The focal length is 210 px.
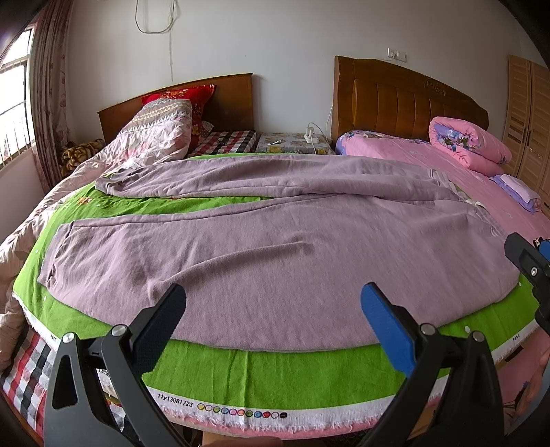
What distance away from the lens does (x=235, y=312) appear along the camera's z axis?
0.643ft

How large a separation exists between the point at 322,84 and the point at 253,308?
1673mm

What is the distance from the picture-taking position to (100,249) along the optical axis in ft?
0.85

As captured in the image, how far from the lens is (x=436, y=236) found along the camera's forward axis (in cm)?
27.4

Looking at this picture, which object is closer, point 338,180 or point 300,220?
point 300,220

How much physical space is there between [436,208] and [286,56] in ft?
4.98

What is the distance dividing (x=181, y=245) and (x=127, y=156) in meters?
1.21

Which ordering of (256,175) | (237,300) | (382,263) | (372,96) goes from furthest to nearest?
(372,96)
(256,175)
(382,263)
(237,300)

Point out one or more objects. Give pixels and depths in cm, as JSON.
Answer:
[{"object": "green cloth", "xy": [275, 371], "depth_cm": 14.5}, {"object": "pants", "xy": [275, 254], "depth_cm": 26.0}]

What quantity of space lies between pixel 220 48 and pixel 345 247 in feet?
5.60

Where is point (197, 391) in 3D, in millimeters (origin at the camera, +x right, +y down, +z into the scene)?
(-61, 131, 125)

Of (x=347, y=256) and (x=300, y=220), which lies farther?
(x=300, y=220)

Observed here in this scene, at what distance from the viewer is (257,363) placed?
0.15 meters

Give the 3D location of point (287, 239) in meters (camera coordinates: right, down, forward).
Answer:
(0.018, 0.016, 0.283)

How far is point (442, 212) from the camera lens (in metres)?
0.33

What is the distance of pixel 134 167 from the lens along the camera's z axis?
84.0cm

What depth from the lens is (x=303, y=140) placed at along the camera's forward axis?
1411mm

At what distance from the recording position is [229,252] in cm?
26.6
